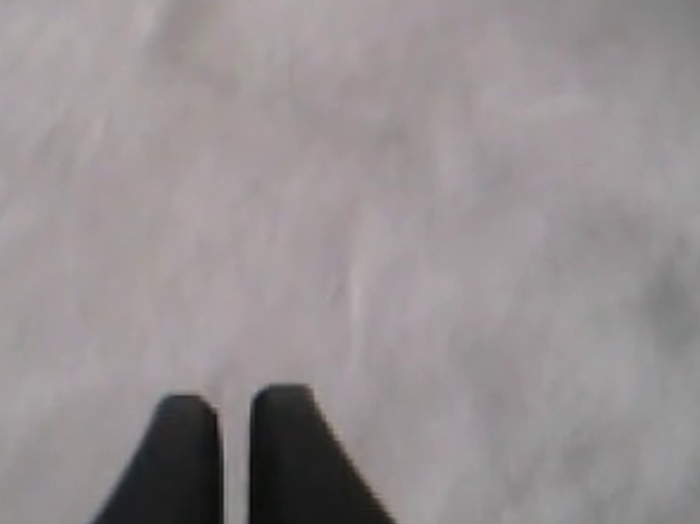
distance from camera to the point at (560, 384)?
approximately 16.8 centimeters
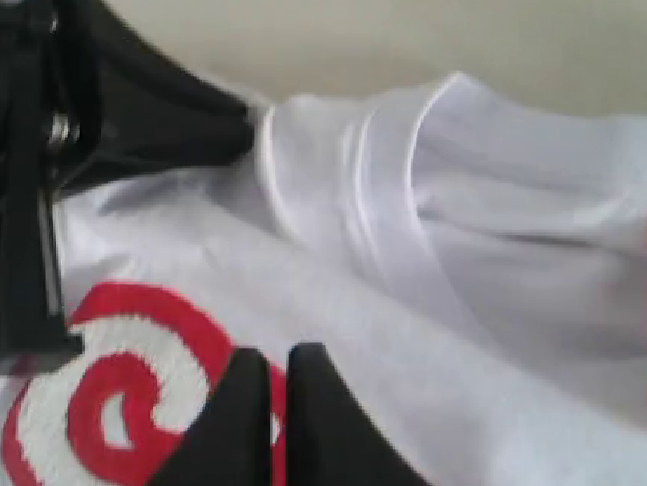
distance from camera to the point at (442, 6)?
approximately 25.1 centimeters
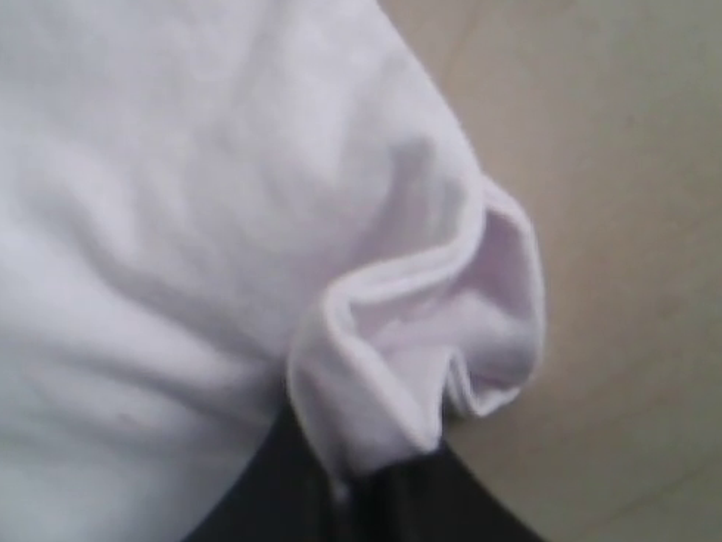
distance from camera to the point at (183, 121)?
approximately 11.9 centimeters
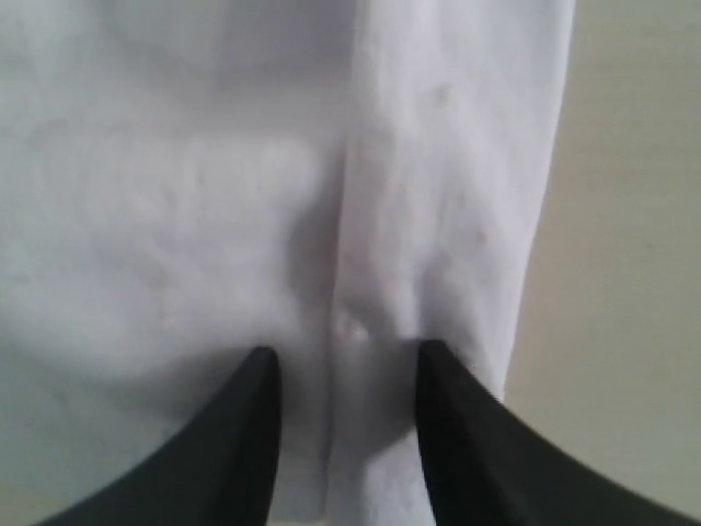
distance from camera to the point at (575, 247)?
approximately 13.2 centimeters
